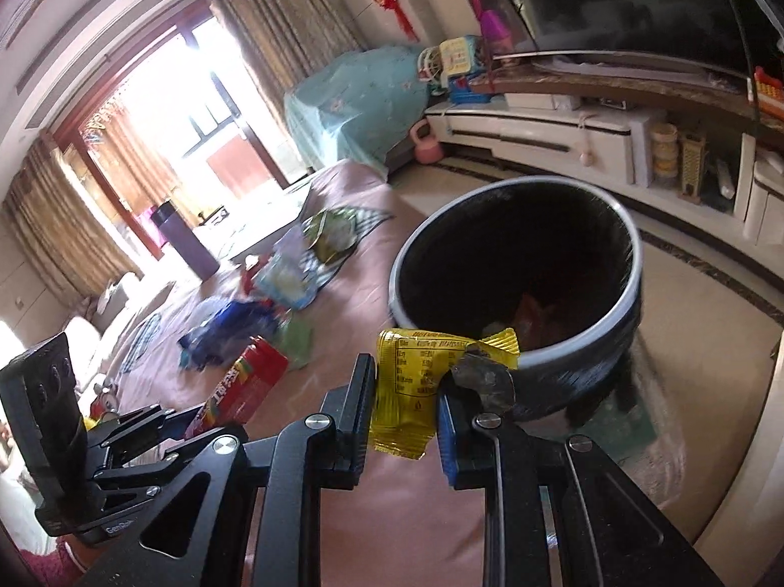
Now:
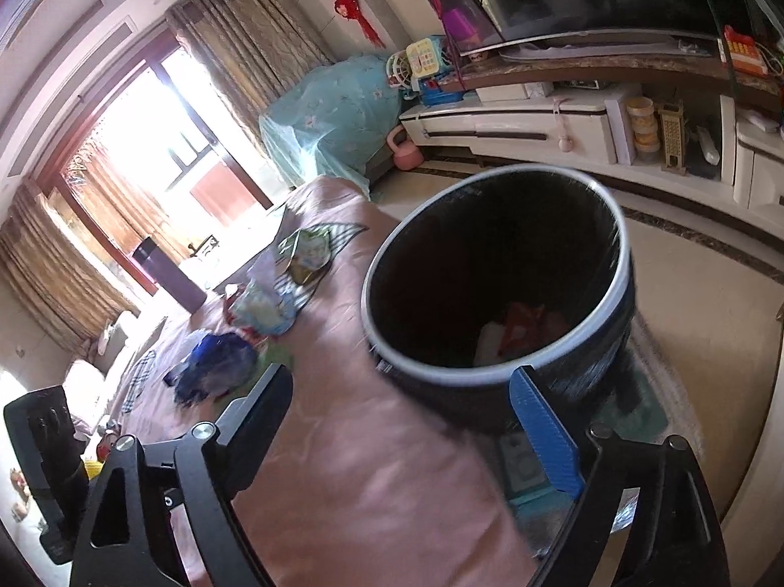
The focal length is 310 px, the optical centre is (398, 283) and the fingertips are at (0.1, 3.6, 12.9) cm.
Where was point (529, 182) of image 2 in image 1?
[554, 194]
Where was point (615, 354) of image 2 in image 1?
[617, 360]
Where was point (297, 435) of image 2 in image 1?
[312, 407]
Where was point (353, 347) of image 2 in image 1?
[379, 326]
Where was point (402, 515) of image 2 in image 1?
[415, 486]
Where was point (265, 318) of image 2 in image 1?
[289, 291]
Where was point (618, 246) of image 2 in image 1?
[630, 264]
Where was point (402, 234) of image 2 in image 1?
[432, 226]
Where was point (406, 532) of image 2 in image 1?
[418, 502]
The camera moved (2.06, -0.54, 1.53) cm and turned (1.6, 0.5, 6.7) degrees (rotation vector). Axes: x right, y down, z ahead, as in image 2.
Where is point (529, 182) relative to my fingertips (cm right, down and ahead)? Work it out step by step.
Same point in image 1: (554, 194)
Lens distortion: too large to triangulate
Depth by eye ~ 24.8 cm
Right of the camera ~ 11.6 cm
Down from the camera ~ -8.9 cm
From the fingertips = (right, down, depth) - fingertips = (11.6, -8.9, 24.8) - (0.1, 3.6, 12.9) = (11.5, -12.5, 11.9) cm
Between the fingers? no
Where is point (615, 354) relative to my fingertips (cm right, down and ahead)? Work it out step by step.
Same point in image 1: (617, 360)
Lens distortion: too large to triangulate
Depth by eye ~ 13.3 cm
Right of the camera ~ 11.6 cm
Down from the camera ~ 3.9 cm
From the fingertips = (right, down, depth) - fingertips = (11.6, 3.9, 13.3) - (0.1, 3.6, 12.9) = (11.5, 0.3, 0.4) cm
Between the fingers? no
